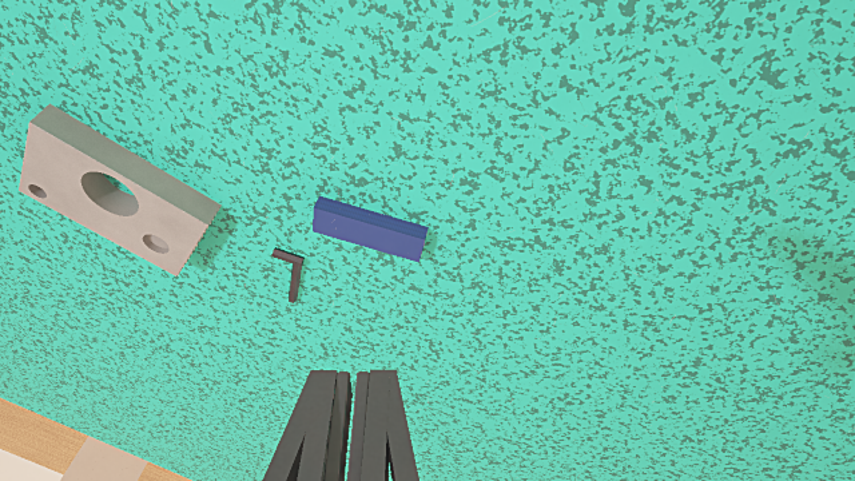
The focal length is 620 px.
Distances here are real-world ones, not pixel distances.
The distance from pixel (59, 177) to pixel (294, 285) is 158 mm.
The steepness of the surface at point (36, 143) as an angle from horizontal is 0°.
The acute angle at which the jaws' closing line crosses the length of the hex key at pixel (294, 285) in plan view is 76°.
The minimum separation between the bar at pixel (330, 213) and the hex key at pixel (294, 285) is 40 mm.
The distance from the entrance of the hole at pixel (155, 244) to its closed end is 5 mm.
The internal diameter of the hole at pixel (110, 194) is 37 mm.
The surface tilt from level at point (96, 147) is 90°.
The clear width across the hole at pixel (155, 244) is 18 mm.
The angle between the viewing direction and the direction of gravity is 49°.
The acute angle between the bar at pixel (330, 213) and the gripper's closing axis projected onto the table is 9°.
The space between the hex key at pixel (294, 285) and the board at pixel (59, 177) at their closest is 42 mm.
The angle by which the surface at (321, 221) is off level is 0°.
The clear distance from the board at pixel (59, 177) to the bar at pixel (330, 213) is 65 mm.
